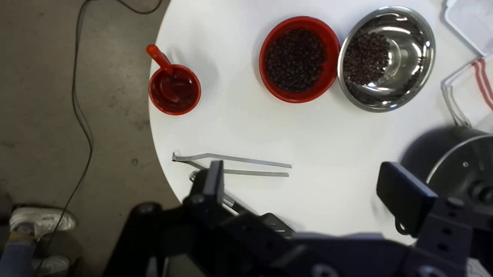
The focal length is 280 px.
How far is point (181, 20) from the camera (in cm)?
54.4
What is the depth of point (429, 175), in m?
0.61
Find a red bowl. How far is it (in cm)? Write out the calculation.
Position in the image: (305, 22)
Edge pixels: (293, 103), (304, 16)
Apparent span = sqrt((304 - 293)**2 + (103 - 16)**2) = 88 px
Real span ~ 15.7 cm
Distance = focal length * real span / apparent span = 280 * 15.7 / 88 = 50.0 cm
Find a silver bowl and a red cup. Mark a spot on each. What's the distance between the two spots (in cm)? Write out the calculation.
Silver bowl: at (396, 22), depth ~ 54.3 cm
Red cup: at (173, 82), depth ~ 53.9 cm
Gap across the image ~ 44.2 cm
Depth gap = 54.3 - 53.9 = 0.4 cm
Total distance = sqrt(gap across the image**2 + depth gap**2) = sqrt(44.2**2 + 0.4**2) = 44.2 cm
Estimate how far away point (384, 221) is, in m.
0.75
